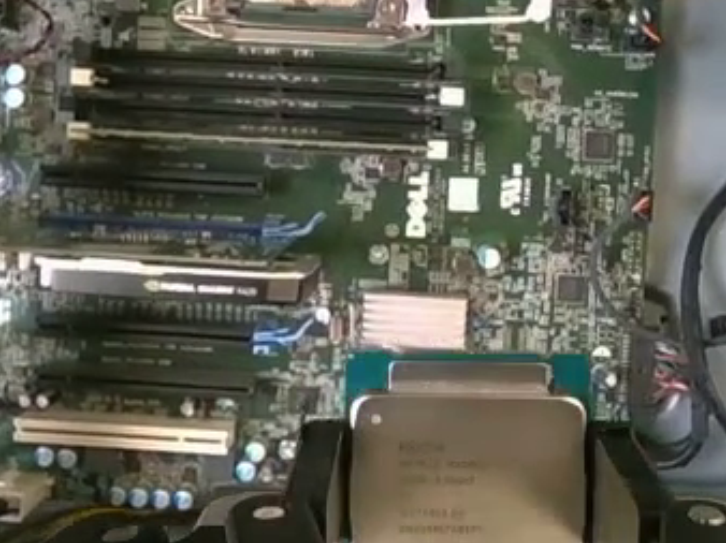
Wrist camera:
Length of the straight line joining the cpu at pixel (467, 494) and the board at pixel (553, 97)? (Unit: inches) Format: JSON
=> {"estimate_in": 8.4}
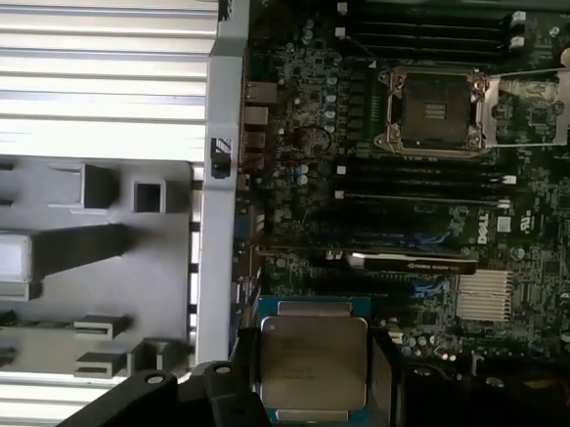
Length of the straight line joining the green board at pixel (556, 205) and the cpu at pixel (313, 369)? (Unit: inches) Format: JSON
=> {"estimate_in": 12.0}
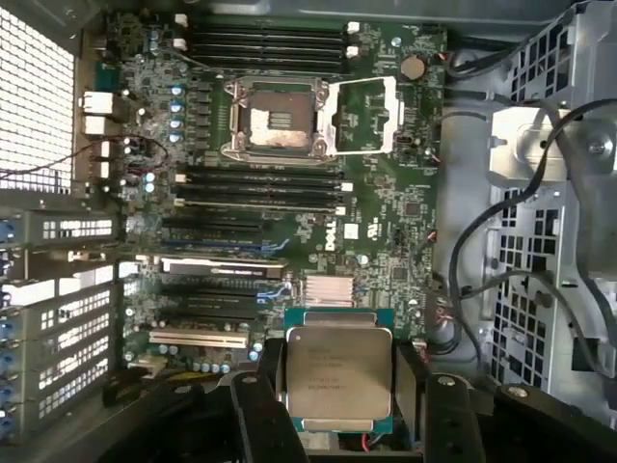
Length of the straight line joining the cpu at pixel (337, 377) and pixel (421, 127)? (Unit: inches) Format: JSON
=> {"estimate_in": 10.1}
